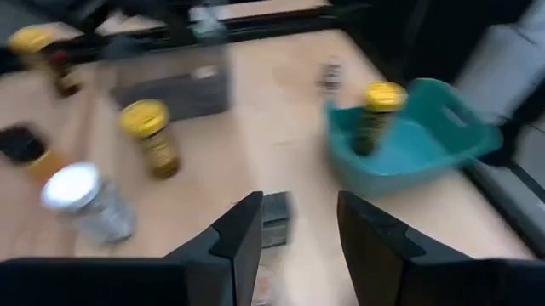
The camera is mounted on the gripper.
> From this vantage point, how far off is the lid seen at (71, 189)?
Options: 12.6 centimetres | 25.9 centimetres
25.9 centimetres
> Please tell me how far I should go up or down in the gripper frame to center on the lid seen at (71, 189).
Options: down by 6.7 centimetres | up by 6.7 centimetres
down by 6.7 centimetres
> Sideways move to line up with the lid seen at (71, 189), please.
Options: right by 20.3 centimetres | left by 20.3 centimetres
left by 20.3 centimetres
